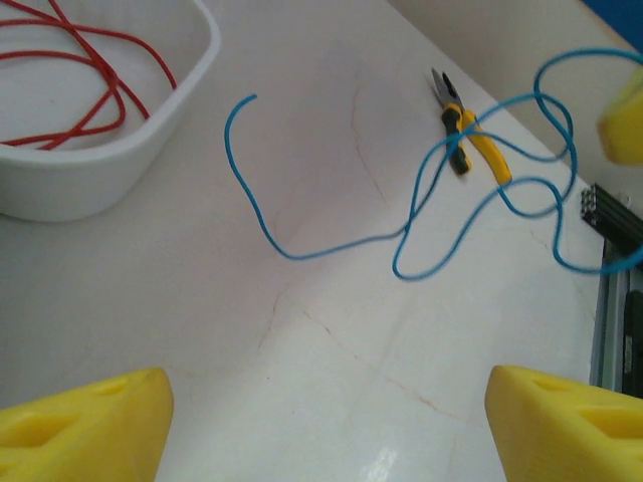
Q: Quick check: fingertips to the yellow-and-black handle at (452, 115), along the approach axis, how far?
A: Something like 364 mm.
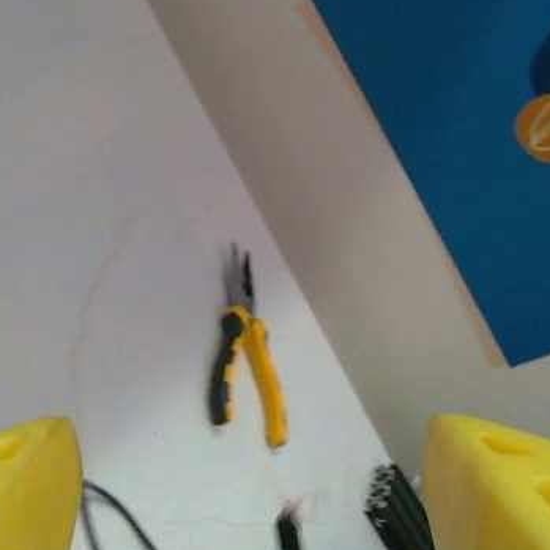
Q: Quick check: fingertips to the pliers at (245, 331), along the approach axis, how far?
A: Something like 306 mm.
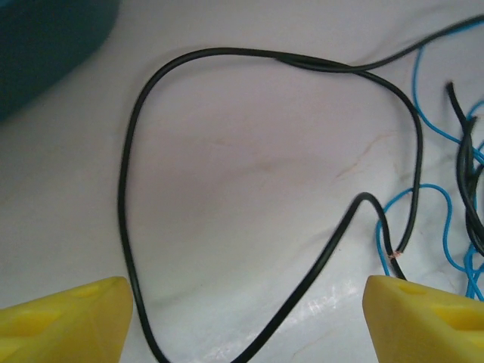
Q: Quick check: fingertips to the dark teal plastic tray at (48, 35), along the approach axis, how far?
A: Something like 24 mm.
